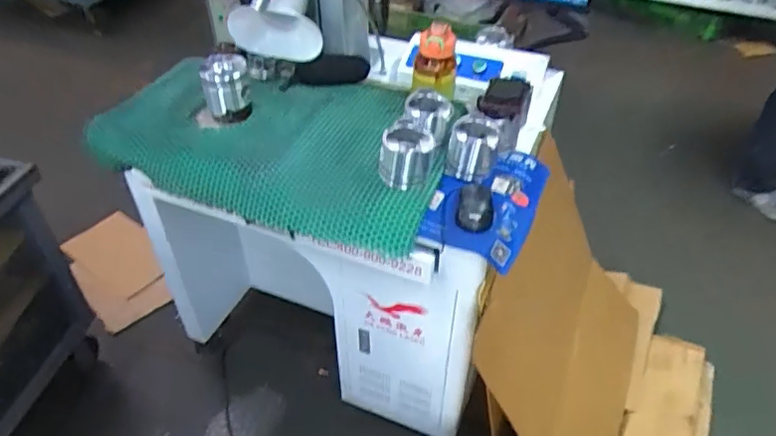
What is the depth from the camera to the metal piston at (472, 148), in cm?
105.7
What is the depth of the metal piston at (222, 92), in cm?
114.6
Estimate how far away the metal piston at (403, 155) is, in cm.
101.4
